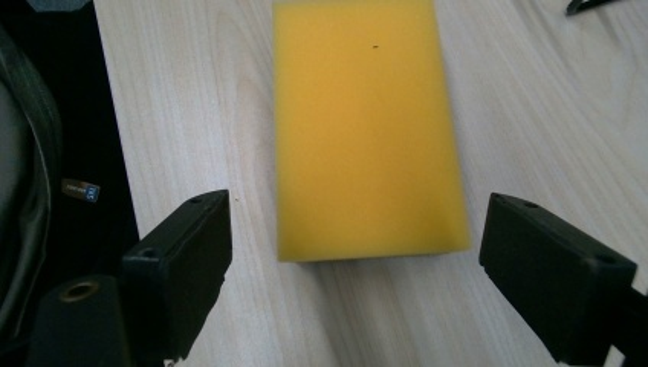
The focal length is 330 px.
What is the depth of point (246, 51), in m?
0.178
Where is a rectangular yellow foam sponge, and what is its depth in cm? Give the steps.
Position in the image: (370, 194)
Opposite edges: (276, 132), (452, 126)
Size in pixels = sqrt((452 - 276)^2 + (132 - 126)^2) = 176 px
True size ≈ 6.8 cm
Depth = focal length * true size / size in pixels = 330 * 6.8 / 176 = 12.8 cm
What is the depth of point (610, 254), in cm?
6.3
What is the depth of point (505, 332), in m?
0.140
